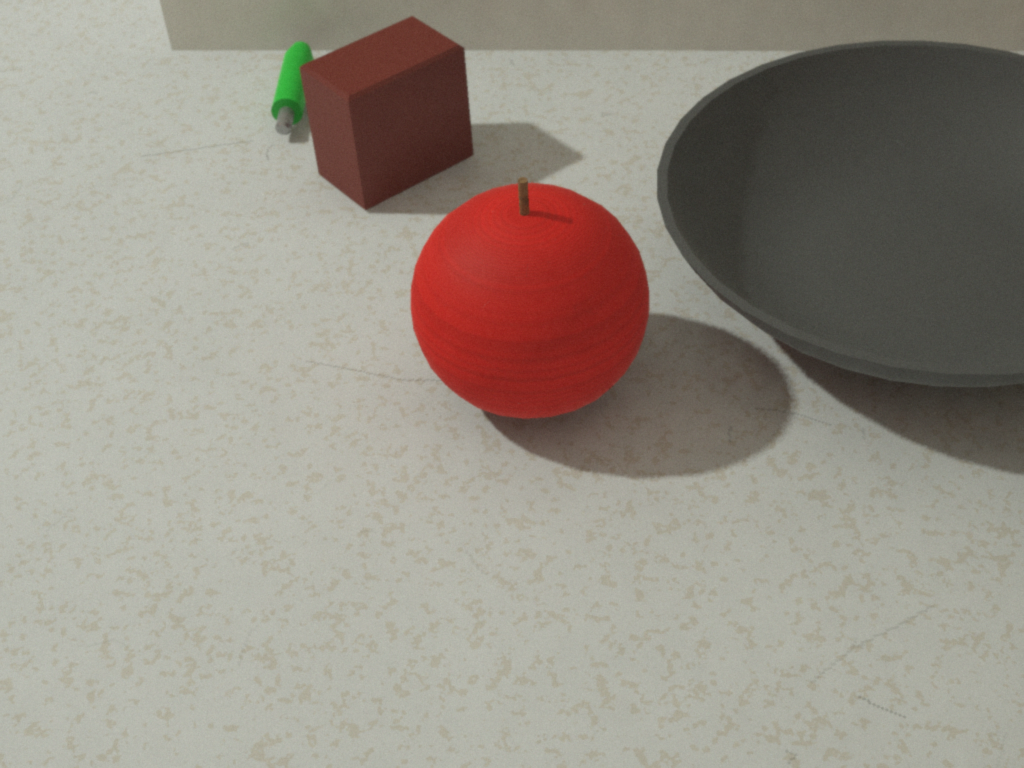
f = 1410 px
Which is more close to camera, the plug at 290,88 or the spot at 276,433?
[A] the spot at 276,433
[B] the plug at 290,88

A

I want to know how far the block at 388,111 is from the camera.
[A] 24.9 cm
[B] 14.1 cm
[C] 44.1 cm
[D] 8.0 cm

C

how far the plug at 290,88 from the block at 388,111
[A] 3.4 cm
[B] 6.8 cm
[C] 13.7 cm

B

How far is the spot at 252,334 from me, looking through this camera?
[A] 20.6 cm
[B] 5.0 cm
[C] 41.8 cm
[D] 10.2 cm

C

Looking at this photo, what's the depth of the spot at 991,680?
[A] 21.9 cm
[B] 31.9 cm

B

